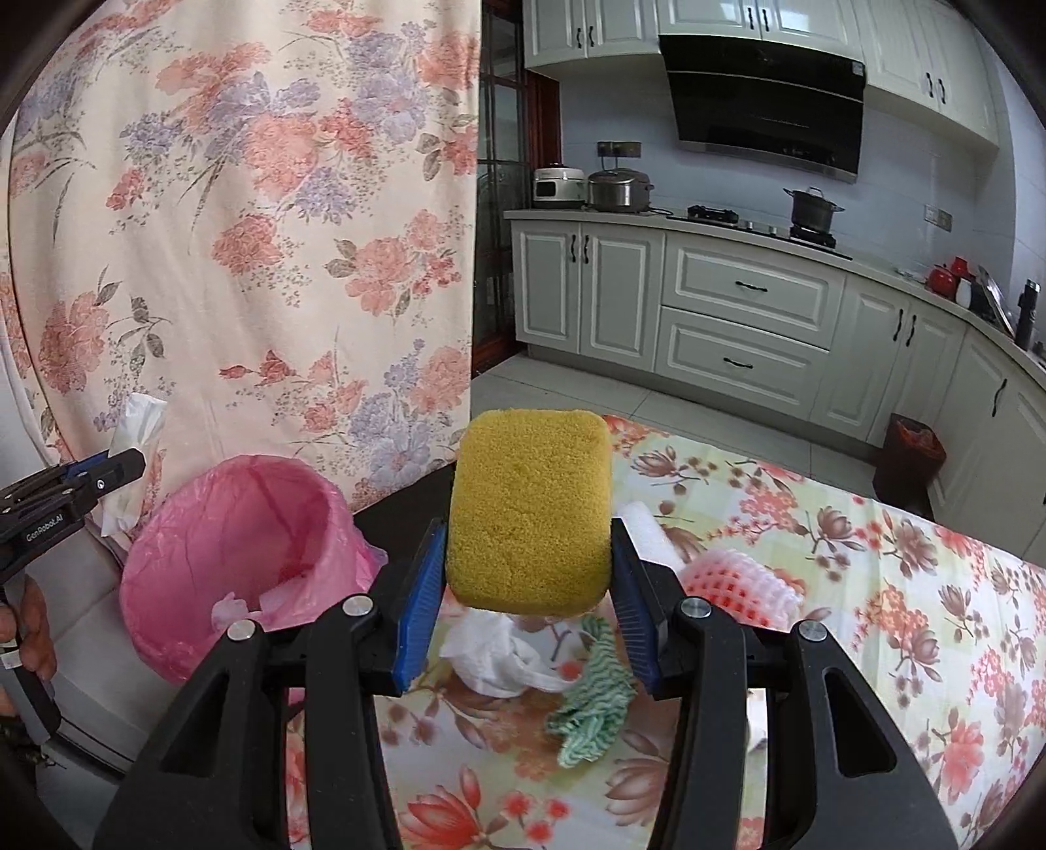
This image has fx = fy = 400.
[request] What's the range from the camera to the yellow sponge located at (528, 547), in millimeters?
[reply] Around 107 mm.
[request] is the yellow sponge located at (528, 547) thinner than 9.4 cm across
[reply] Yes.
